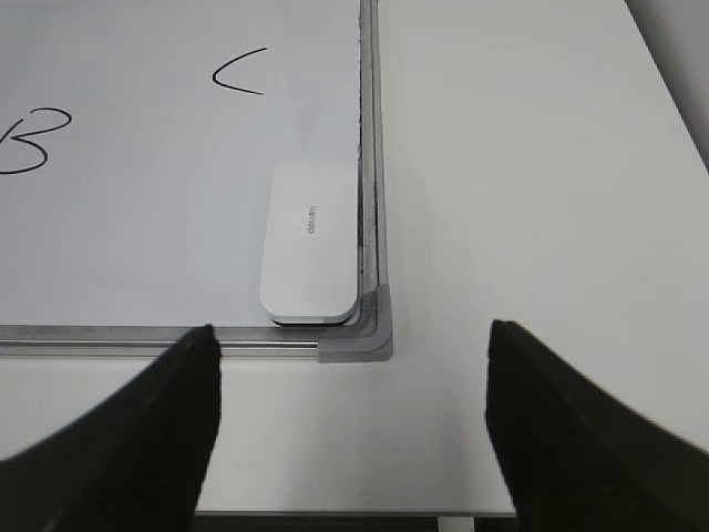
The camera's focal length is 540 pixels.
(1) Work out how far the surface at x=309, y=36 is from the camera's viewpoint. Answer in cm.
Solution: approx. 52.9 cm
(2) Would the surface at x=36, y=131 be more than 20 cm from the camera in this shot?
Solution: yep
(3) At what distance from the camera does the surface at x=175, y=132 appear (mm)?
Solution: approx. 456 mm
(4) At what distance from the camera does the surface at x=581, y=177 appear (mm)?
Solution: approx. 433 mm
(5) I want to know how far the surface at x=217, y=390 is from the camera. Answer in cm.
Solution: approx. 11.8 cm
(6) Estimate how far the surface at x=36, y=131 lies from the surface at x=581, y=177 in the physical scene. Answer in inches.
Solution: approx. 17.6 in
